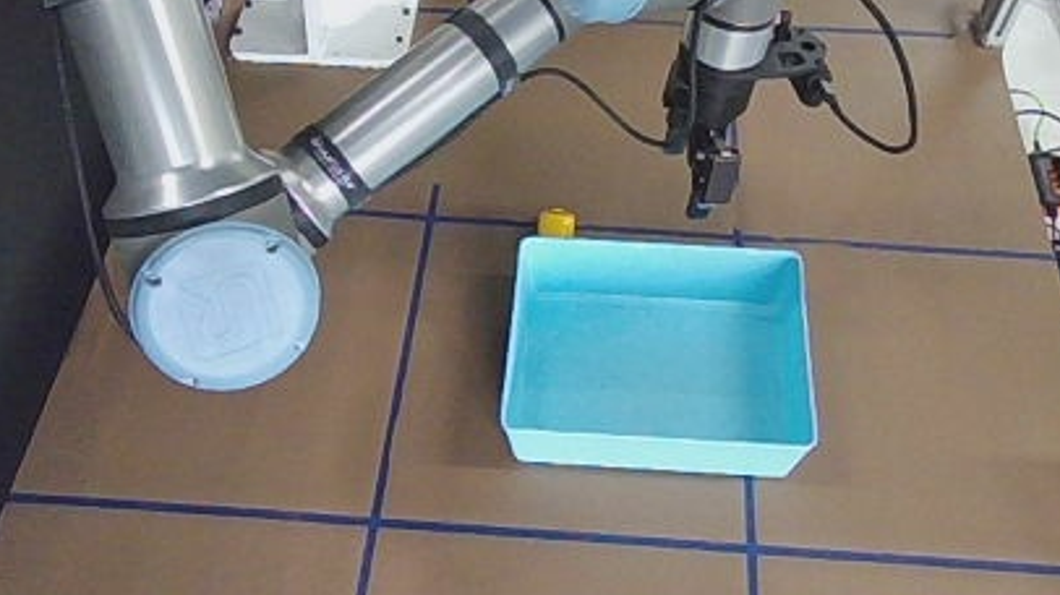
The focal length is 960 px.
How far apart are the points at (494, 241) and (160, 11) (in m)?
0.68
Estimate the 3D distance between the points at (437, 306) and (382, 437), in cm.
17.9
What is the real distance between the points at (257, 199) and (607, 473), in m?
0.57
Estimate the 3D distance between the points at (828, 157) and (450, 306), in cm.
55.5
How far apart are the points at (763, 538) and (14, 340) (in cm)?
93.5
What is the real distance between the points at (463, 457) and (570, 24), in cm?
49.3
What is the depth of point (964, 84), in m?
1.40
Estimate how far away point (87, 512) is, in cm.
102.9
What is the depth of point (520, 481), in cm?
105.0
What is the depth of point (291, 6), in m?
1.45
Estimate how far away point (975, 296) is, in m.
1.19
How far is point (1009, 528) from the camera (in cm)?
101.9
